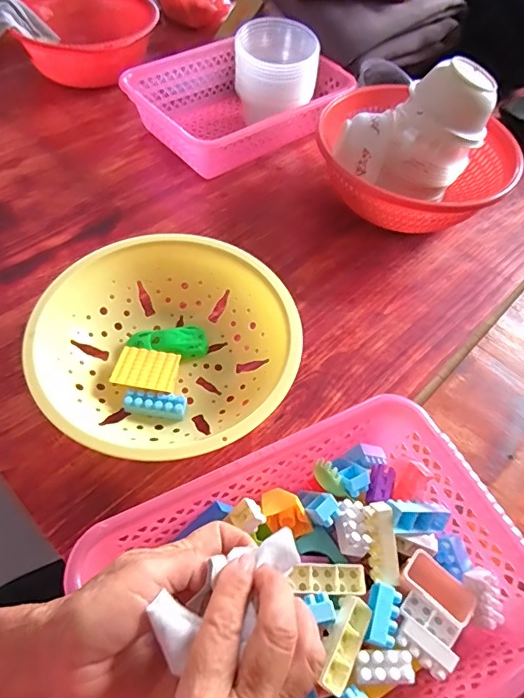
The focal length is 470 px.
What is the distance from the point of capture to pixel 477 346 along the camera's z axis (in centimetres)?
54.6

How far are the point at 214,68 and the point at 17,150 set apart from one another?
33.4cm

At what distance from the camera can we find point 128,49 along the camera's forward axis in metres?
0.742

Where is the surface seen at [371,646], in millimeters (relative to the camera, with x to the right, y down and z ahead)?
(77, 209, 332)

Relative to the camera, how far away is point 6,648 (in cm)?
24.0

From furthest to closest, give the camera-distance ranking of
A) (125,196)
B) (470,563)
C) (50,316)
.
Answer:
(125,196), (50,316), (470,563)

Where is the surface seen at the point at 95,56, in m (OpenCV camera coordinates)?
(-0.255, -0.448, 0.724)

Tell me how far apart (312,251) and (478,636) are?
17.36 inches

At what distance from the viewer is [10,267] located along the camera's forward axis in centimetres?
57.0

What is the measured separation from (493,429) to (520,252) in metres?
0.285

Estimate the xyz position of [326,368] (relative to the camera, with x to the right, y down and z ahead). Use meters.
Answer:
(0.071, 0.022, 0.516)

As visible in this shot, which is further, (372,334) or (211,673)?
(372,334)

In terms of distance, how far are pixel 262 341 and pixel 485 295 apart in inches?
11.71

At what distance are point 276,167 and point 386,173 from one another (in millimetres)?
188

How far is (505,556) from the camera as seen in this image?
1.165 ft

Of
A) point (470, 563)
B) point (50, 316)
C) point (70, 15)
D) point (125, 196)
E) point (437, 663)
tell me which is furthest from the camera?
point (70, 15)

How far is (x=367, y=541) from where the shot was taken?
364mm

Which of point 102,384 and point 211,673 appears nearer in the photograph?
point 211,673

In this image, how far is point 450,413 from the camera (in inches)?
19.54

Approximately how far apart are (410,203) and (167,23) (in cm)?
71.8

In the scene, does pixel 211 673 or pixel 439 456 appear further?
pixel 439 456

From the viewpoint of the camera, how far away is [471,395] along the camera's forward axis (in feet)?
1.680

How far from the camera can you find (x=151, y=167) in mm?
690
